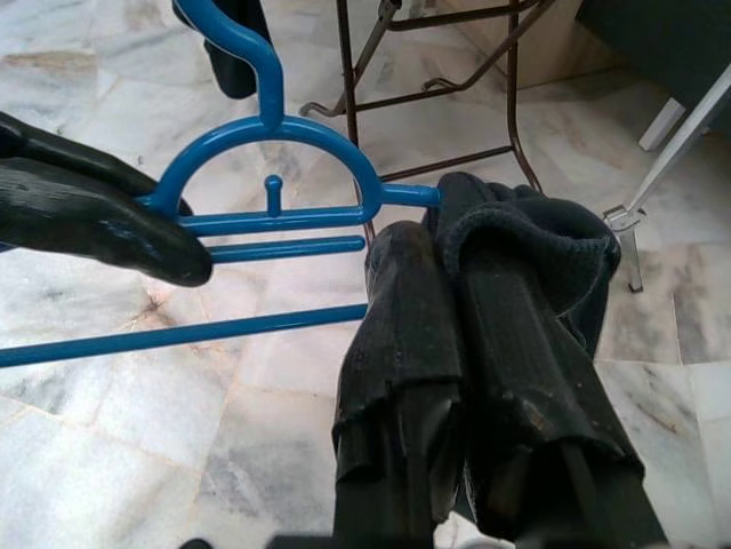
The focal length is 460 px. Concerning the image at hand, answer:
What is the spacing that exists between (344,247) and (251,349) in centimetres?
74.8

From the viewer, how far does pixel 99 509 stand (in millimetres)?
722

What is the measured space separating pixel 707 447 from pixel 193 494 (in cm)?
92.3

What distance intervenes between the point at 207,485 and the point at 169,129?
2.756 feet

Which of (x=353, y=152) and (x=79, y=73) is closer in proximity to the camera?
(x=353, y=152)

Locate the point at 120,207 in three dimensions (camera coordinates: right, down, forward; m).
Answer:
(-0.075, -0.019, 0.139)

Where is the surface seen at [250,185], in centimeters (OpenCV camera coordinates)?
(-27.0, -20.1, 107.5)

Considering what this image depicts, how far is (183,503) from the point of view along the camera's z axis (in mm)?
737

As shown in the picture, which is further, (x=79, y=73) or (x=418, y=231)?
(x=79, y=73)

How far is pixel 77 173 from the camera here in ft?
0.506

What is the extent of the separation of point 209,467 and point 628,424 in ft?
2.501

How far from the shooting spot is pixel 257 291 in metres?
0.937

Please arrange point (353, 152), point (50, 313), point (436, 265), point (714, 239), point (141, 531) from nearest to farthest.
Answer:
point (436, 265), point (353, 152), point (141, 531), point (50, 313), point (714, 239)

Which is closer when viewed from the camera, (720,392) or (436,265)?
(436,265)

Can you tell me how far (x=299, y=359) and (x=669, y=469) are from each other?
2.308 ft

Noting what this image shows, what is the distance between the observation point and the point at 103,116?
1149 mm

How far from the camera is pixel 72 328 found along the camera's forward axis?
861mm

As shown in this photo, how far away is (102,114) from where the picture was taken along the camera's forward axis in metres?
1.151

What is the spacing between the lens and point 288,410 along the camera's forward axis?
0.826 meters

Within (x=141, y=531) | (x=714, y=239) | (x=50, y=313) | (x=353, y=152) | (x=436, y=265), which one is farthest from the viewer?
(x=714, y=239)

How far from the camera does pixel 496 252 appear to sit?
7.7cm

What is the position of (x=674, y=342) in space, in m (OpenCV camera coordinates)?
(0.643, 0.147, 0.945)

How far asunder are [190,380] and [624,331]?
87.1cm
